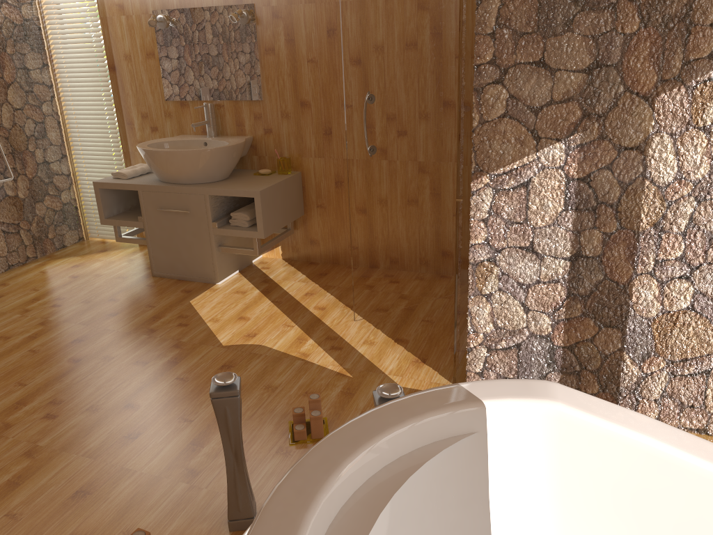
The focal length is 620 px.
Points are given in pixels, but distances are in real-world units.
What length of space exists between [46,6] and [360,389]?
333cm

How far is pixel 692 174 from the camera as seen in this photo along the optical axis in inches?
71.4

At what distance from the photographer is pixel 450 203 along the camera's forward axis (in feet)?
10.0

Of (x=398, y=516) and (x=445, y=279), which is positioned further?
(x=445, y=279)

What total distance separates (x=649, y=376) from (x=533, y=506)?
112 cm

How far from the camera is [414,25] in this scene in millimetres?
2678

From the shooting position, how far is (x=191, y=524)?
180cm

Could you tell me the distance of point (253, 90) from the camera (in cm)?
362

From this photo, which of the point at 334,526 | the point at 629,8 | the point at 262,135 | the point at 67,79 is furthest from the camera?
the point at 67,79

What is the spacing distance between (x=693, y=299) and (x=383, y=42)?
62.0 inches

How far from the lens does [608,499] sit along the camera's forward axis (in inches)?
43.8

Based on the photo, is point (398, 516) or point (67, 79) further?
point (67, 79)

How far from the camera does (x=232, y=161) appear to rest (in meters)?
3.52

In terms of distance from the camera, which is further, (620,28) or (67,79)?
(67,79)

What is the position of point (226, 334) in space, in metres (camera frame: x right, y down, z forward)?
(-0.62, 0.32, 2.97)

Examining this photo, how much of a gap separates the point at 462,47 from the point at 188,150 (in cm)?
187

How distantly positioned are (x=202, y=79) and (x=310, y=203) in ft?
3.24

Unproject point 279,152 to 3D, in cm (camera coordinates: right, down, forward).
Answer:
(-46, -69, 370)

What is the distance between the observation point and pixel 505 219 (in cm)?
206

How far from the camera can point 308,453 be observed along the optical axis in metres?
0.99

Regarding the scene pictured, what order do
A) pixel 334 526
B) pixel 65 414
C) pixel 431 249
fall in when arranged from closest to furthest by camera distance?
pixel 334 526
pixel 65 414
pixel 431 249

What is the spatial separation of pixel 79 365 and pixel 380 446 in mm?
2138

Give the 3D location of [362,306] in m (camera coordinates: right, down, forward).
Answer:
(0.03, 0.19, 2.98)
